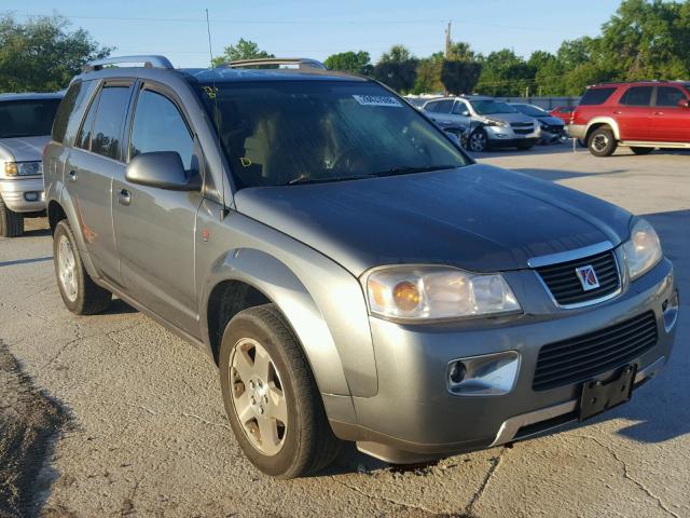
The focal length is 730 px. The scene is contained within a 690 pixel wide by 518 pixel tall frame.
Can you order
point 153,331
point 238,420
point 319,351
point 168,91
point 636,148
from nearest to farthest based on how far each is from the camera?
point 319,351 < point 238,420 < point 168,91 < point 153,331 < point 636,148

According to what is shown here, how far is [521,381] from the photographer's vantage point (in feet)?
8.82

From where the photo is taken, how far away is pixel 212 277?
3393mm

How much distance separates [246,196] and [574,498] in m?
1.94

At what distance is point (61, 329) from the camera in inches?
213

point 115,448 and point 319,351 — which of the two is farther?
point 115,448

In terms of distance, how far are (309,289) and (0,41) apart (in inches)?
1512

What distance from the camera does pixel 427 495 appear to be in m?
3.10

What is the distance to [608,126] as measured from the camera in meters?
18.2

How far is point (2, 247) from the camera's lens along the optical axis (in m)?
8.64

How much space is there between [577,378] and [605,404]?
21 cm

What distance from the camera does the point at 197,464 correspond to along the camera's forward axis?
3416 millimetres

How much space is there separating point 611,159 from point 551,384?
54.1 ft

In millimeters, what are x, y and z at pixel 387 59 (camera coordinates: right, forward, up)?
(3871, 66188, 18079)

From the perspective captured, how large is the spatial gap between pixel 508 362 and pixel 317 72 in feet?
8.40

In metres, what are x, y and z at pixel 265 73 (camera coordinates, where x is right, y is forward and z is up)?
(-0.47, 4.29, 1.09)

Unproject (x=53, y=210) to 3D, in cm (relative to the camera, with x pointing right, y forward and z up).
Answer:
(-231, 577, 38)

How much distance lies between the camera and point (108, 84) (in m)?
4.96

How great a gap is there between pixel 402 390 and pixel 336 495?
0.77m

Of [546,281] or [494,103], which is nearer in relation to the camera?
[546,281]

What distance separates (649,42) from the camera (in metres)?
64.1

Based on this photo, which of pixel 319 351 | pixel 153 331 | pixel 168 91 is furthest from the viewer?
pixel 153 331

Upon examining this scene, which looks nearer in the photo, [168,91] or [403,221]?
[403,221]
